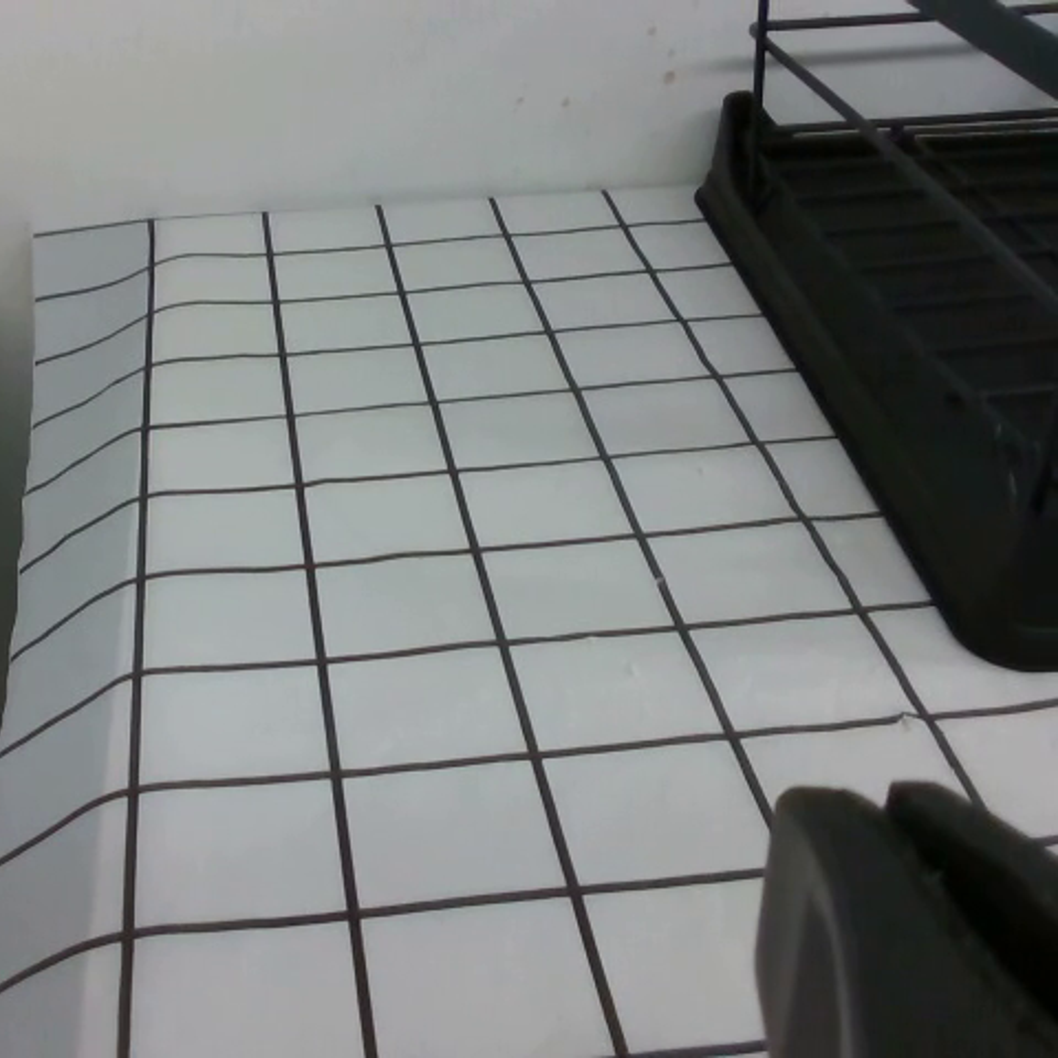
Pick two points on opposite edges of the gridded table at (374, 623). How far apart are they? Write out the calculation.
Physical size ≈ 25.9 cm
Opposite edges: (18, 623), (940, 623)
Apparent size = 940 - 18 = 922 px
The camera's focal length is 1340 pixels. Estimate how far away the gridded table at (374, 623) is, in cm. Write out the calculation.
Depth = focal length × physical size / apparent size = 1340 × 25.9 / 922 = 37.6 cm
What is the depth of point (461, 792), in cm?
33.2
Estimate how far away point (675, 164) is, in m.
0.589
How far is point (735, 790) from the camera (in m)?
0.332
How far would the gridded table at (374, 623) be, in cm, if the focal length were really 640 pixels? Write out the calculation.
Depth = focal length × physical size / apparent size = 640 × 25.9 / 922 = 18.0 cm
